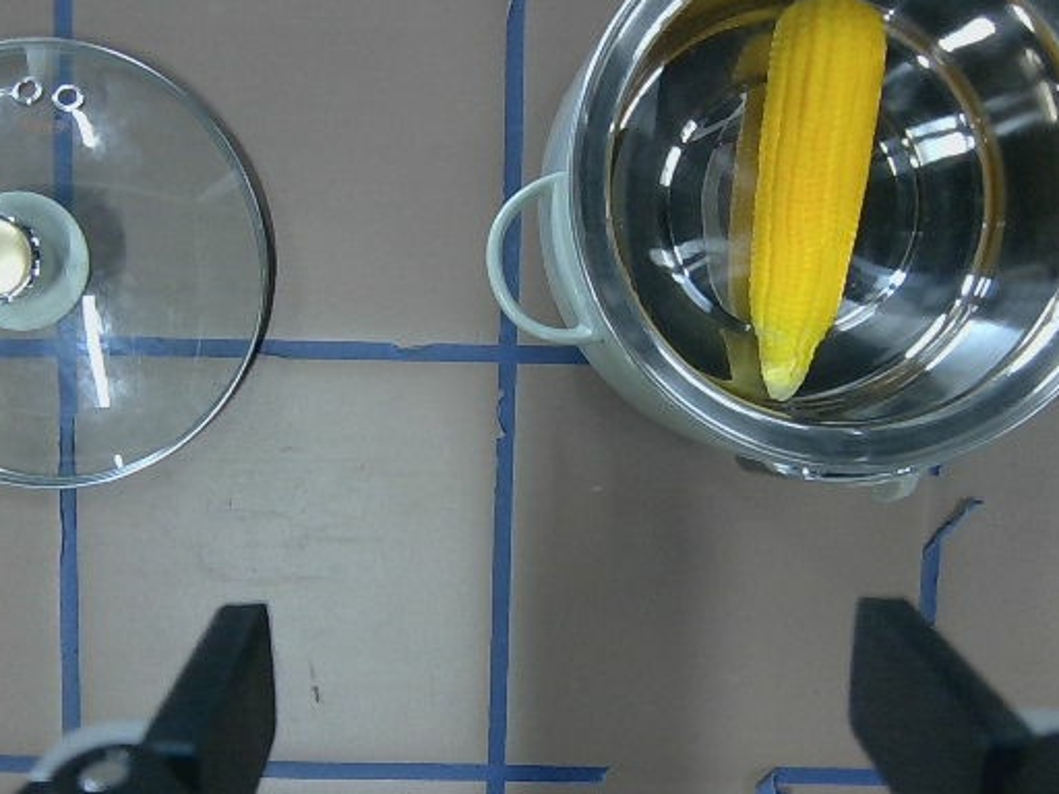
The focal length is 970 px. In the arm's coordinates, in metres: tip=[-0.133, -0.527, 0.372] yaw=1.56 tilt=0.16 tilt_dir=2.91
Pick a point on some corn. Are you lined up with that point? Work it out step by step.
Corn: at (830, 46)
Where the gripper would land: (505, 428)
Offset right in the image ≈ 0.143 m
Offset up in the image ≈ 0.175 m
Image right, in the arm's axes = (cos(yaw), sin(yaw)) = (cos(1.56), sin(1.56)) = (0.011, 1.000)
Image up, in the arm's axes = (-sin(yaw), cos(yaw)) = (-1.000, 0.011)
Move = offset right × image right + offset up × image up = 0.143 × (0.011, 1.000) + 0.175 × (-1.000, 0.011) = (-0.173, 0.145) m
Target = tip + move = (-0.133, -0.527) + (-0.173, 0.145) = (-0.306, -0.382) m
Distance to move = √((-0.173)² + 0.145²) = 0.226 m
Lined up (within 0.02 m)? 0.226 ≥ 0.02, so no
